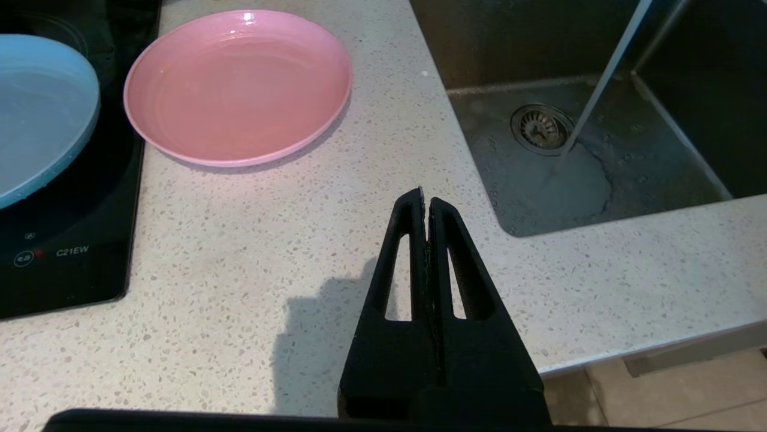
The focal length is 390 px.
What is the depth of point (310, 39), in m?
0.39
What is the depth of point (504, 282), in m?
0.29
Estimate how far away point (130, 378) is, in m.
0.25
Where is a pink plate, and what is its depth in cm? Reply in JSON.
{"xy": [239, 84], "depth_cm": 37.7}
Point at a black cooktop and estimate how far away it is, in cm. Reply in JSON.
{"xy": [66, 252], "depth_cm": 28.1}
